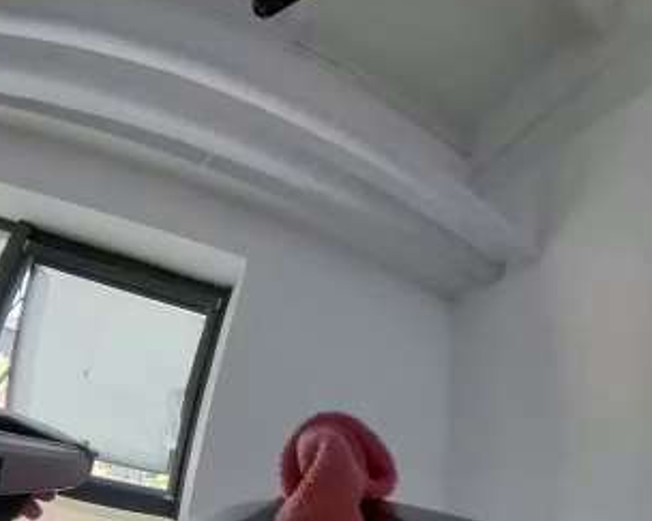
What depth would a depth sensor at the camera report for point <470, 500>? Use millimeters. 941
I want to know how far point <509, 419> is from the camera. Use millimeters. 978
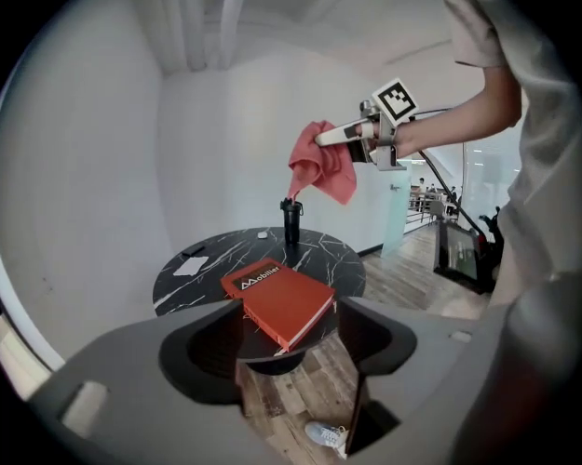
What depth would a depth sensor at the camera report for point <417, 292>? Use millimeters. 1019
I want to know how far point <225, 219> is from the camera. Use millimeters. 997
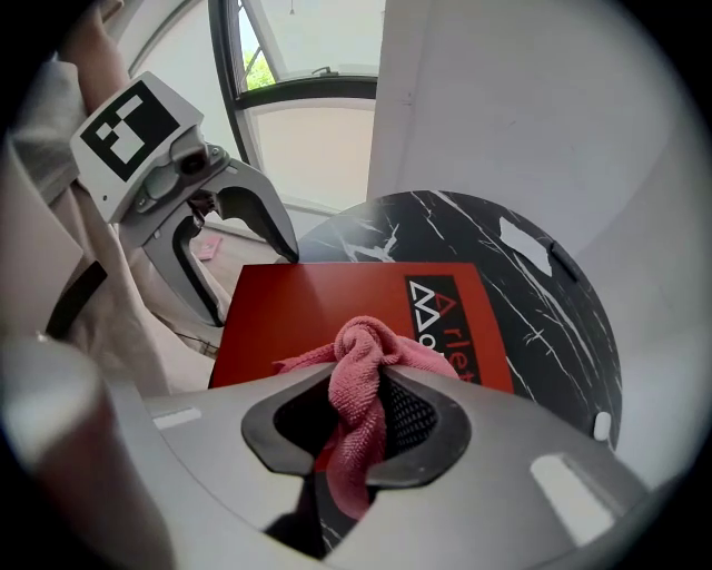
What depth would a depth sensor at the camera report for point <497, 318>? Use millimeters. 170
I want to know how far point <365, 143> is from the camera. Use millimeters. 714
